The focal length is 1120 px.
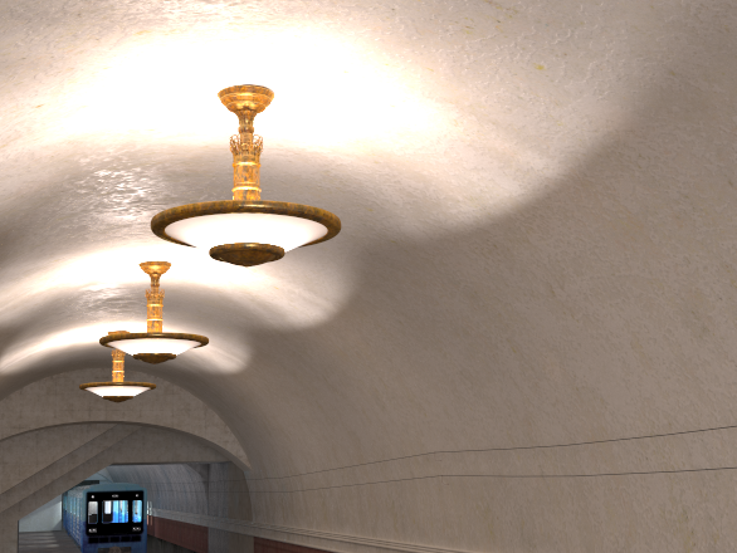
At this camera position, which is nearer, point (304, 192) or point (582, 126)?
point (582, 126)

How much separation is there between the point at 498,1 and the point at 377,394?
7.30 meters

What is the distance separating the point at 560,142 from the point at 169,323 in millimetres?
9293

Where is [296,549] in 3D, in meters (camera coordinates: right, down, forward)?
(-1.13, 4.27, 17.37)

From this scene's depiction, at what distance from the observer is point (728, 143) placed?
4965mm

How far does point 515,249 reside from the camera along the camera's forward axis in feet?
23.5

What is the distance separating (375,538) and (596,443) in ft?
19.8

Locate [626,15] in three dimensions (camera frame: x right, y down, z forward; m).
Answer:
(1.06, -1.07, 4.58)

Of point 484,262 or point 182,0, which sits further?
point 484,262

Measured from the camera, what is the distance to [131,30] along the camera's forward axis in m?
5.00

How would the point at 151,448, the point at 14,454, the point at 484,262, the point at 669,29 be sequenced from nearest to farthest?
the point at 669,29 < the point at 484,262 < the point at 14,454 < the point at 151,448

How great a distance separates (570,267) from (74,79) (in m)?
3.15

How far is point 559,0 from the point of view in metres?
4.65

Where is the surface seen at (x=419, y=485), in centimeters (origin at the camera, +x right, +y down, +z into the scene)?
(53, 219, 1160)

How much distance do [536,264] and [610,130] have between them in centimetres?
182

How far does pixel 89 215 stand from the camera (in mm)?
8293

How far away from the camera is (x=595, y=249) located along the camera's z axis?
648 centimetres

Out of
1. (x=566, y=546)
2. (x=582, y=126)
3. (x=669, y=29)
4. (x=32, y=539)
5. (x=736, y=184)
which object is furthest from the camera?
(x=32, y=539)

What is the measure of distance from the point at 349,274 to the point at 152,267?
214cm

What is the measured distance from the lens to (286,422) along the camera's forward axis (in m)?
16.0

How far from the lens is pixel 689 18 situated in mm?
4418

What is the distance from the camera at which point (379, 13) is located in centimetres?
508

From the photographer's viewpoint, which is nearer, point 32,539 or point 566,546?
point 566,546
